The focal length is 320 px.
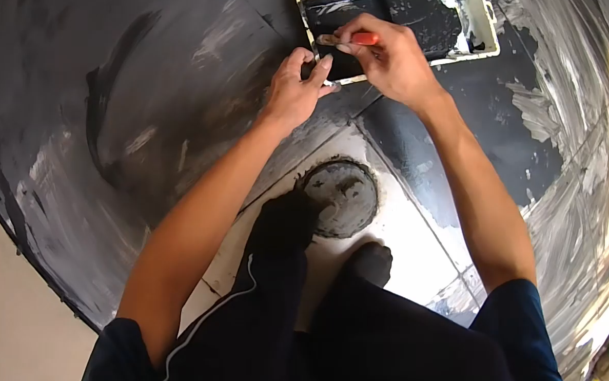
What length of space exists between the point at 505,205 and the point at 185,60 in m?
0.510

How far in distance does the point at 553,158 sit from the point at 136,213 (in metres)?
0.889

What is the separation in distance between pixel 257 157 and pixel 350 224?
246 millimetres

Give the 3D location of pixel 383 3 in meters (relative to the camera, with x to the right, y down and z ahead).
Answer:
(0.135, -0.304, 0.438)

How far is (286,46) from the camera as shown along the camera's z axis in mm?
470

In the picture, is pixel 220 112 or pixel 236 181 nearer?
pixel 236 181

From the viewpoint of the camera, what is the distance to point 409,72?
311 mm

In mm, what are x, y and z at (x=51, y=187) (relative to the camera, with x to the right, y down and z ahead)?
(-534, -3, 507)

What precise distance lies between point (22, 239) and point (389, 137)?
2.845ft

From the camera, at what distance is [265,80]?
1.585ft

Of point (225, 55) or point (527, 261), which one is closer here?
point (527, 261)

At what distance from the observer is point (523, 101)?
1.660ft

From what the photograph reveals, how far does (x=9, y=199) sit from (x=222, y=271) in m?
0.579

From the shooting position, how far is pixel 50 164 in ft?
1.625

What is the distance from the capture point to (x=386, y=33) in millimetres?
294

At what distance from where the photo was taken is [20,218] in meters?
0.522

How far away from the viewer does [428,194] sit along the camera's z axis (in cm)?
54.6

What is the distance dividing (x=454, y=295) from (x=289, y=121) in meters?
0.527

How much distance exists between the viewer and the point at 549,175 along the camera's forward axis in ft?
1.806

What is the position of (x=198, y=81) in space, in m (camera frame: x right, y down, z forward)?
(-0.173, -0.180, 0.475)

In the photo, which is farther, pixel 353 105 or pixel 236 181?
pixel 353 105
